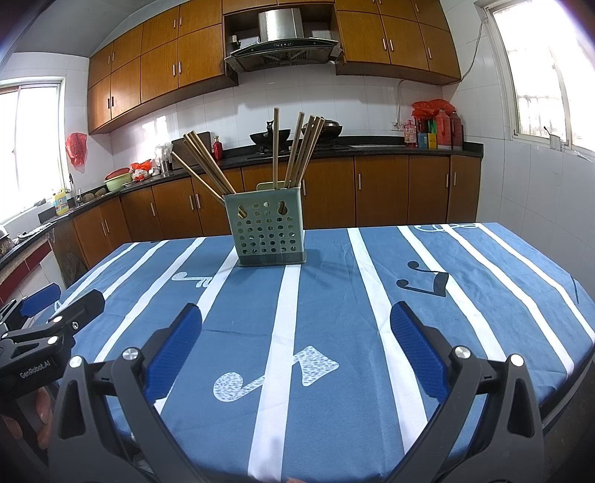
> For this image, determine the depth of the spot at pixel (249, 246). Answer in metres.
0.410 metres
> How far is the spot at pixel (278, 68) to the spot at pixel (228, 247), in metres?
1.889 metres
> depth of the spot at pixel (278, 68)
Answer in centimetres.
158.9 centimetres
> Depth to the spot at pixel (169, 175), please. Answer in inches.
58.8 inches
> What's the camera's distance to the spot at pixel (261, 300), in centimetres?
33.0 centimetres
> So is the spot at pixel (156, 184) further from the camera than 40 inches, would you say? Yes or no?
Yes
